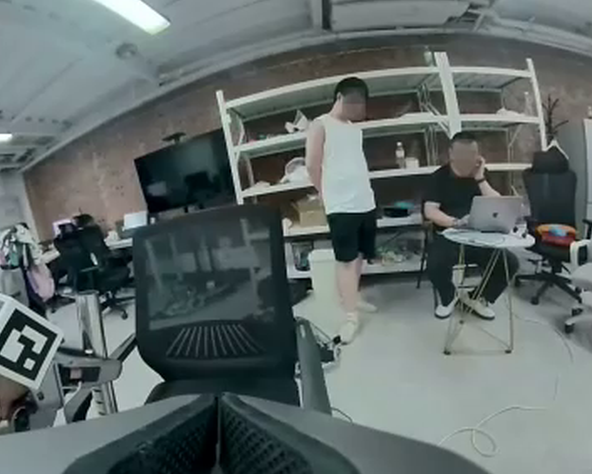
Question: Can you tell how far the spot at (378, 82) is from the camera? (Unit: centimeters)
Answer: 235.1 cm.

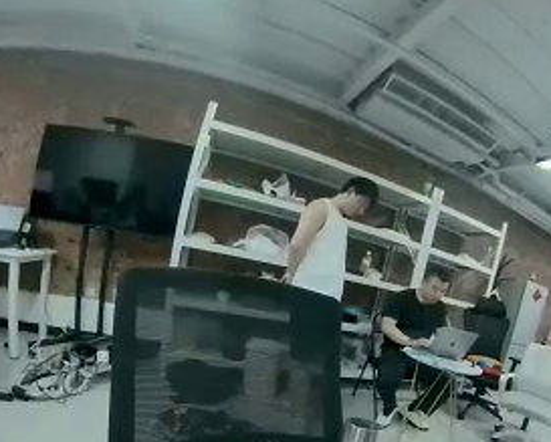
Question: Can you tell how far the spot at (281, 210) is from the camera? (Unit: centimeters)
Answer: 296.8 cm.

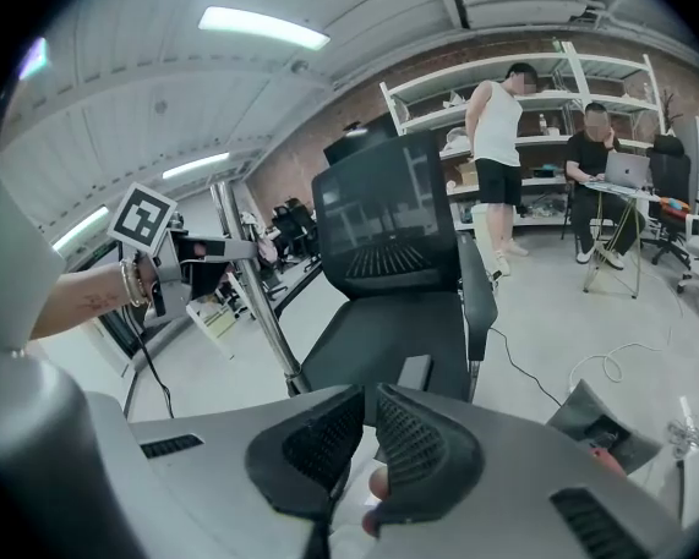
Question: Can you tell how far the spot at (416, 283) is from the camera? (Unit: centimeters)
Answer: 62.0 cm.

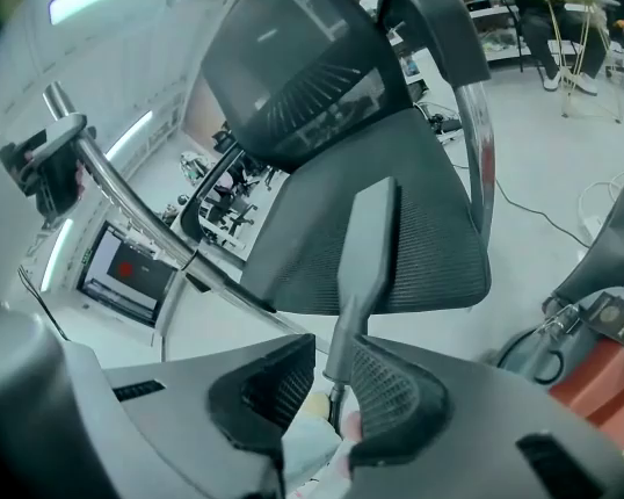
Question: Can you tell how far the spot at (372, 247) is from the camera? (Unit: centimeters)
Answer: 18.3 cm.

